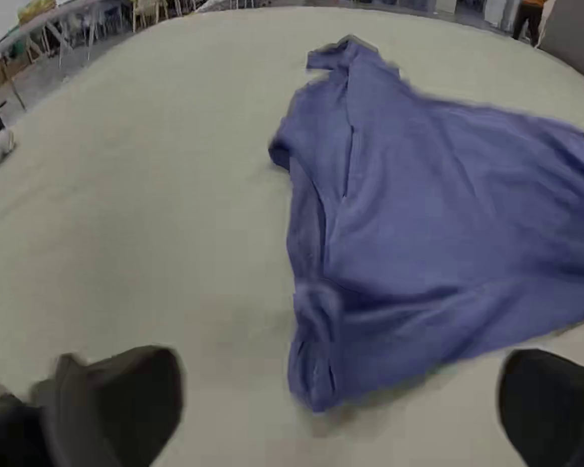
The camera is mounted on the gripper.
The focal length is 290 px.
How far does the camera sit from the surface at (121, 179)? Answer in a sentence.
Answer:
The surface at (121, 179) lies at roughly 305 millimetres from the camera.
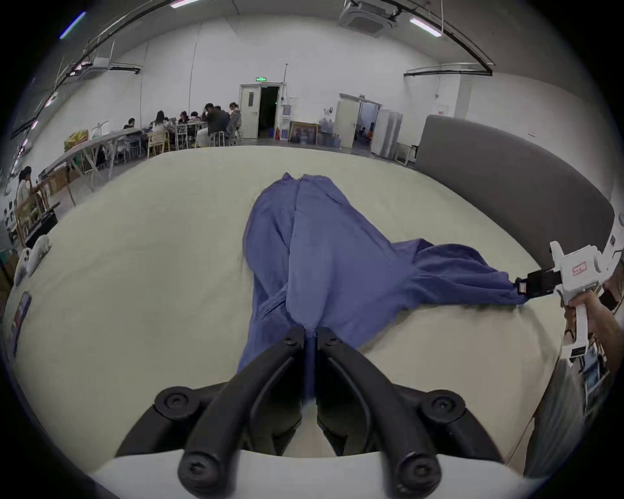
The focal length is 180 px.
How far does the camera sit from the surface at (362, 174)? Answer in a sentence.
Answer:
The surface at (362, 174) lies at roughly 698 millimetres from the camera.
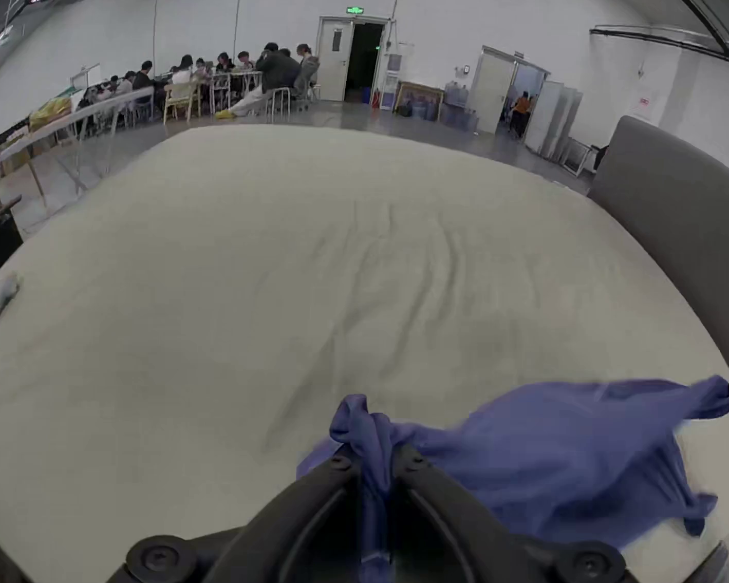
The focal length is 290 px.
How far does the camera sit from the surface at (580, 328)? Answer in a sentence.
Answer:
The surface at (580, 328) lies at roughly 387 millimetres from the camera.
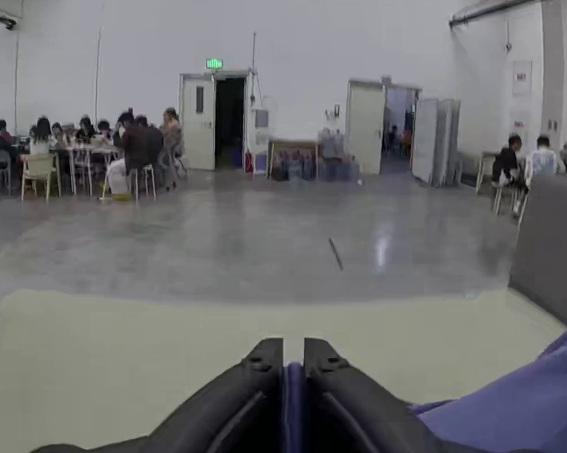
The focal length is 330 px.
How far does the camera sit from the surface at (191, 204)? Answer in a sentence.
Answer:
The surface at (191, 204) lies at roughly 4273 millimetres from the camera.
